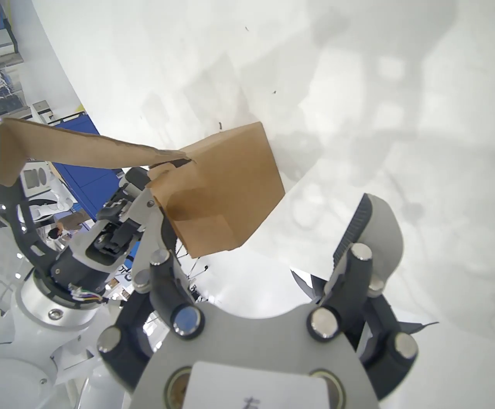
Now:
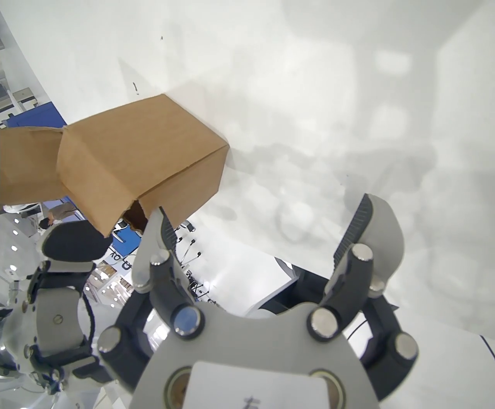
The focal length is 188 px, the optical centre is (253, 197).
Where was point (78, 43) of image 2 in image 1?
[152, 76]
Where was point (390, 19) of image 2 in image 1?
out of view
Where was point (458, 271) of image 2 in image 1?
out of view
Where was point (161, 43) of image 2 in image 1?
[271, 95]
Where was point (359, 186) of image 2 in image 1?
[461, 232]
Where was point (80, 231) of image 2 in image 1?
hidden
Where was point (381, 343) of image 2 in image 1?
on the gripper
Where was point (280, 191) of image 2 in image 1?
hidden
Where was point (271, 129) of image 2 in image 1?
[380, 179]
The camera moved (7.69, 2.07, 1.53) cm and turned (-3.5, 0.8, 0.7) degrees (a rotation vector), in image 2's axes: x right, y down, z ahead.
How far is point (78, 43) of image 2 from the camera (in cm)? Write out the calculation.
In image 1: (152, 76)
Lens distortion: too large to triangulate
Estimated depth ≈ 18.9 cm
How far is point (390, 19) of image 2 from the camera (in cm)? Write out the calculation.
In image 1: out of view, so can't triangulate
Estimated depth ≈ 6.2 cm
